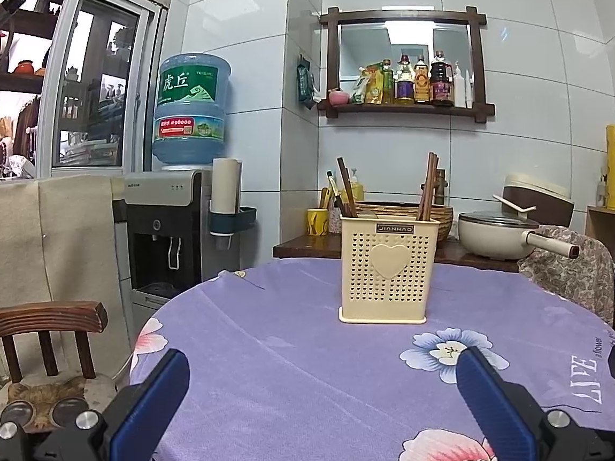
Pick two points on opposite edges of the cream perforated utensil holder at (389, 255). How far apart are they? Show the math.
Actual size ≈ 12.9 cm
Opposite edges: (342, 268), (431, 271)
Apparent size = √((431 − 342)² + (271 − 268)²) = 89 px
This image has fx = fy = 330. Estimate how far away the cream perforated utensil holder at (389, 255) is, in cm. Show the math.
Distance = focal length × actual size ÷ apparent size = 330 × 12.9 ÷ 89 = 47.8 cm
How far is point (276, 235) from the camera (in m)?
1.146
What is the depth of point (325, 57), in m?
1.335
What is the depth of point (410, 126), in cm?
130.5
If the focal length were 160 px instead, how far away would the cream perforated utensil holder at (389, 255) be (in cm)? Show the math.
Distance = focal length × actual size ÷ apparent size = 160 × 12.9 ÷ 89 = 23.2 cm
